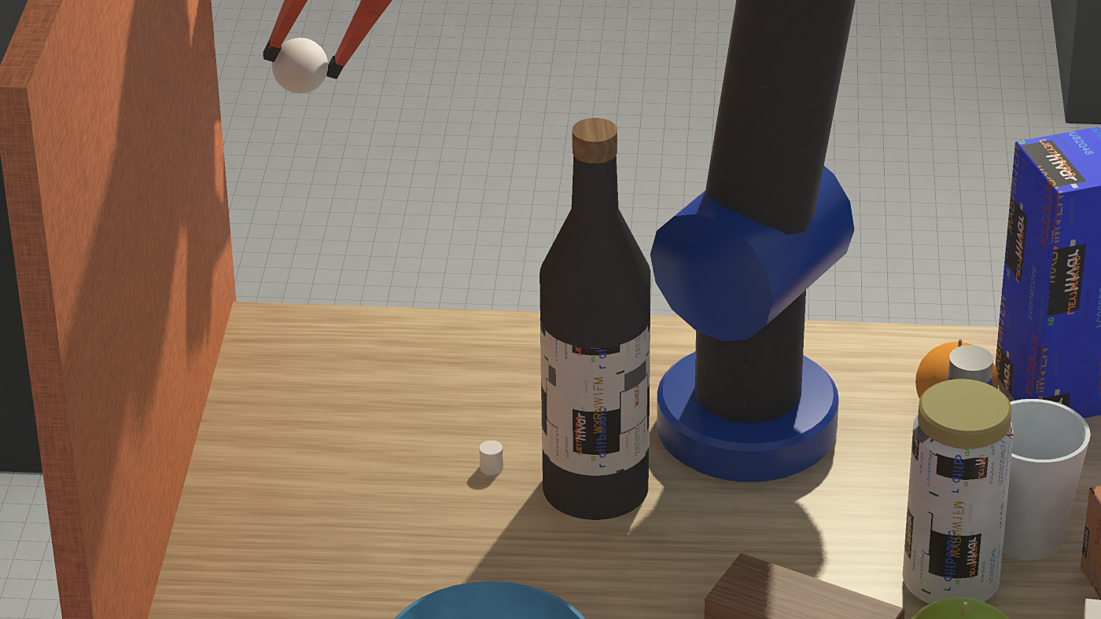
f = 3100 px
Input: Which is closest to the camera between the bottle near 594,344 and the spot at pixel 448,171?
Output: bottle near 594,344
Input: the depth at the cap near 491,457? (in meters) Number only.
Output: 2.22
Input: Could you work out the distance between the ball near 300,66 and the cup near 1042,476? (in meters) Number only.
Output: 0.65
